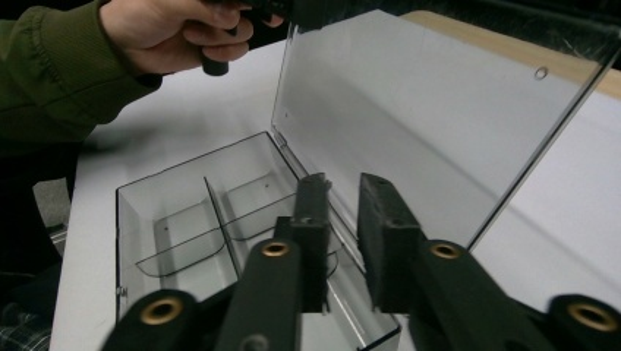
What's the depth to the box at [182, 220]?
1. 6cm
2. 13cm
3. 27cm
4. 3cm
3
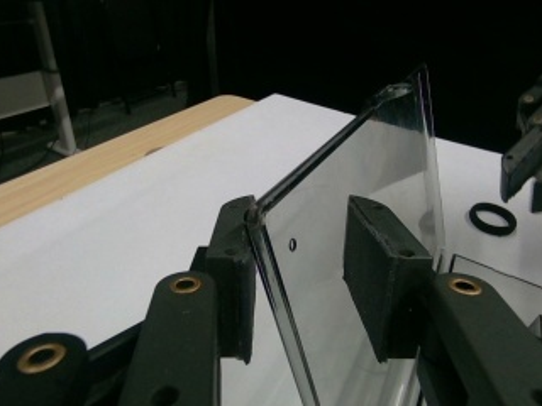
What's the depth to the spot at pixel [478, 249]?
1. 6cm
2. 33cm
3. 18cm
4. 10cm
2
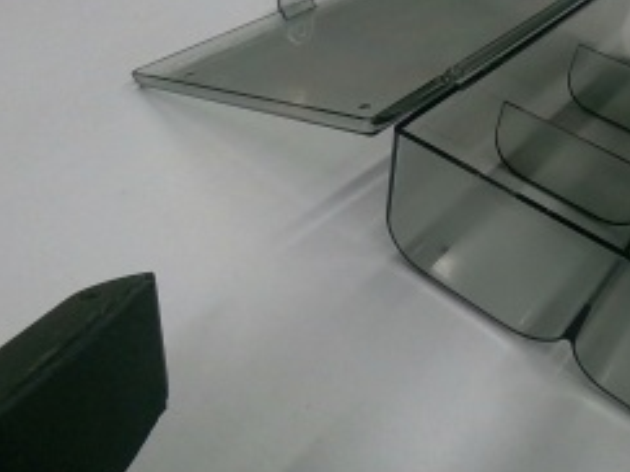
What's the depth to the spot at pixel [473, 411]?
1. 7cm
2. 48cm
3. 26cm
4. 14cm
4
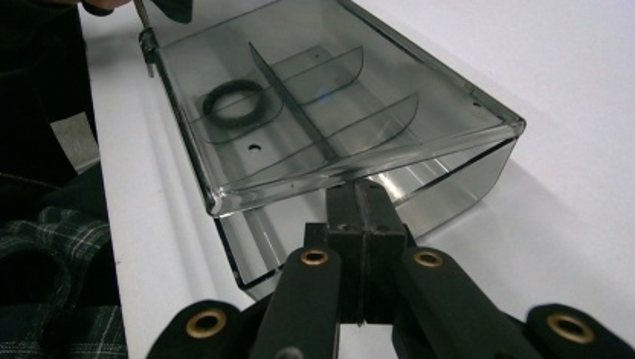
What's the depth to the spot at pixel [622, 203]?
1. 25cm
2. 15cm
2
